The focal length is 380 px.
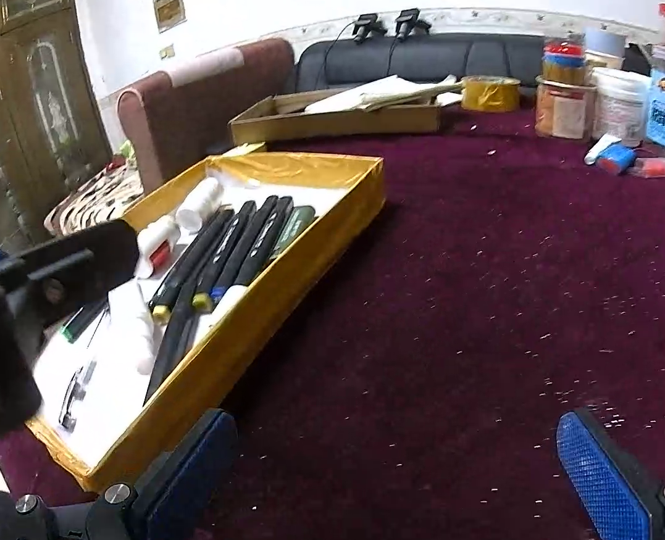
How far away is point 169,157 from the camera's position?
4.482 feet

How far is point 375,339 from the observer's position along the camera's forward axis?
21.3cm

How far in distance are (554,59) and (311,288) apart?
17.04 inches

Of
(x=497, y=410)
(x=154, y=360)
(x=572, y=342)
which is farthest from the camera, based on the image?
(x=154, y=360)

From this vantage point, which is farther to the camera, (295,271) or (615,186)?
(615,186)

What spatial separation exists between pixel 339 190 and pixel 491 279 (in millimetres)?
178

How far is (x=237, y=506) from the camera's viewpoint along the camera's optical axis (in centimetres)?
14.5

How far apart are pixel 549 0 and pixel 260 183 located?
1.66 meters

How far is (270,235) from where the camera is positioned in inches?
12.02

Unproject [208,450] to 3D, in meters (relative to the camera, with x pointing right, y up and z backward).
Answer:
(-0.035, -0.047, -0.090)

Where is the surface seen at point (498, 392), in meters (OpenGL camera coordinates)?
(0.081, -0.060, -0.167)

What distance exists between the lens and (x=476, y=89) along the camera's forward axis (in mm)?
565

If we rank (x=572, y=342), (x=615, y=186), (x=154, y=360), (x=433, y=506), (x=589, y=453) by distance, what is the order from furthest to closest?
1. (x=615, y=186)
2. (x=154, y=360)
3. (x=572, y=342)
4. (x=433, y=506)
5. (x=589, y=453)

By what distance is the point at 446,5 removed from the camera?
1397 mm

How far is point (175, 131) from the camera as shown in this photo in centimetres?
135.4

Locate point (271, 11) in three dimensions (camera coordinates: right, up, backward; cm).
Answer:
(-39.8, 144.8, -176.1)

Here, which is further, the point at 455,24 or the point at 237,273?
the point at 455,24

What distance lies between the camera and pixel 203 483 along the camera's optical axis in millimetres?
84

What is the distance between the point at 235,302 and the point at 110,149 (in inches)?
137.77

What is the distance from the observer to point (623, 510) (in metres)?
0.05

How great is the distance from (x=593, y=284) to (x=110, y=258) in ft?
0.87

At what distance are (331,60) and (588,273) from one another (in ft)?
5.51
